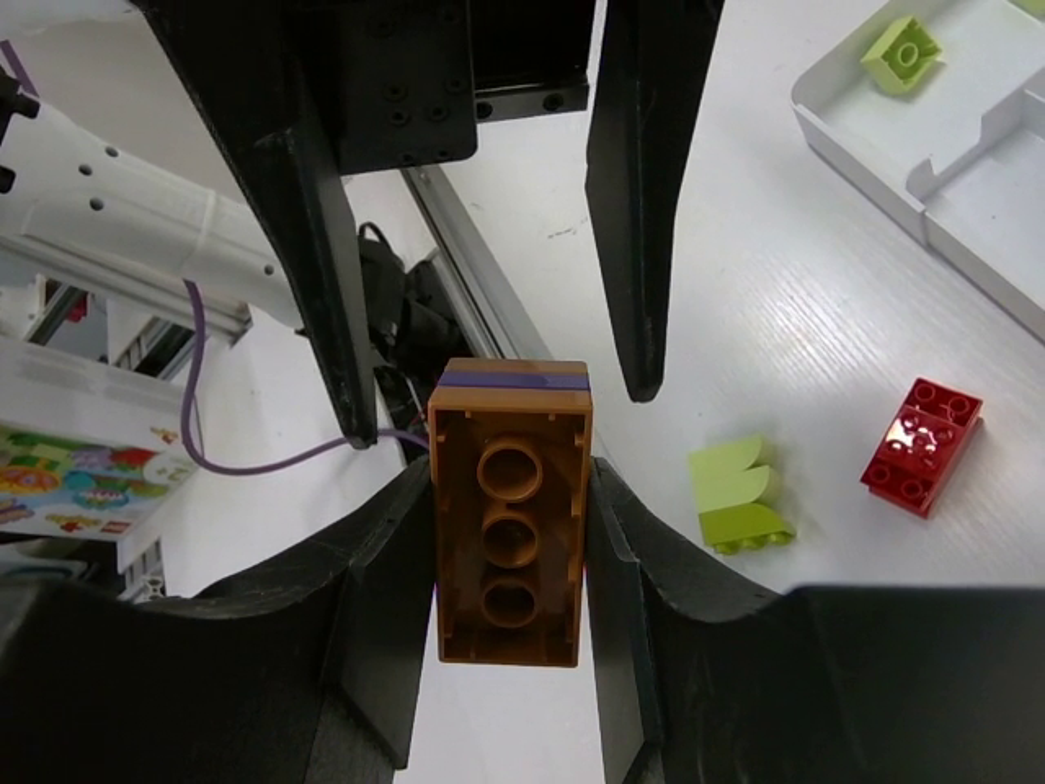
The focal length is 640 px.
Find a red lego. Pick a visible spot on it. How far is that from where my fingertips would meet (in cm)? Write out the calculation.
Where the fingertips would meet: pixel (511, 469), depth: about 14.9 cm
Red lego: pixel (934, 425), depth: about 32.2 cm
Ahead = object depth - fingertip depth = 32.2 - 14.9 = 17.3 cm
Right of the fingertips: about 20.8 cm
Down from the fingertips: about 0.0 cm
Distance = sqrt(ahead^2 + right^2 + down^2) = sqrt(17.3^2 + 20.8^2 + 0.0^2) = 27.1 cm
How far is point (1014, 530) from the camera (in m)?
0.32
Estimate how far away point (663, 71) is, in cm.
12.1
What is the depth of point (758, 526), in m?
0.36
